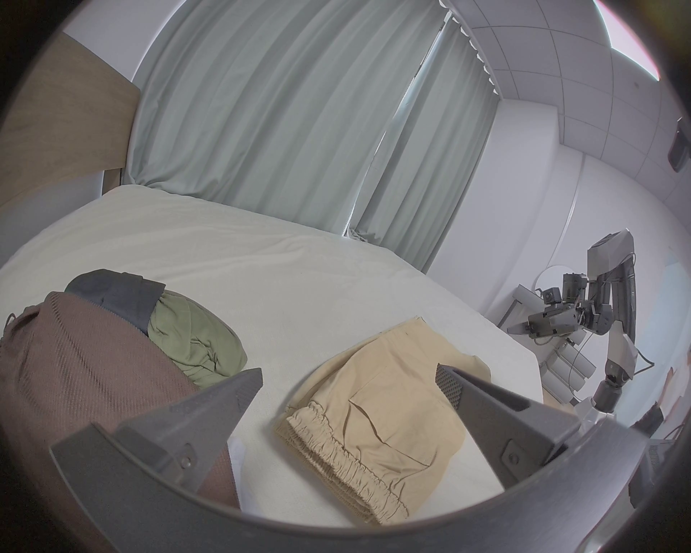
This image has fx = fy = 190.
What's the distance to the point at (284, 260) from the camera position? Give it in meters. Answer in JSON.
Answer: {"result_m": 0.543}
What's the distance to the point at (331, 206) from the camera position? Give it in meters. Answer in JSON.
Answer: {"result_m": 1.249}
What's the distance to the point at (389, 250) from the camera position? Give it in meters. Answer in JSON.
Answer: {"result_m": 1.762}
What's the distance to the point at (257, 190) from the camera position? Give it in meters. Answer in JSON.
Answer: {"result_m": 0.955}
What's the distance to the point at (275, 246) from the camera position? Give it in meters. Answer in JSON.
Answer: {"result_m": 0.621}
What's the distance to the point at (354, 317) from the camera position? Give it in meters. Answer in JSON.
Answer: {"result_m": 0.424}
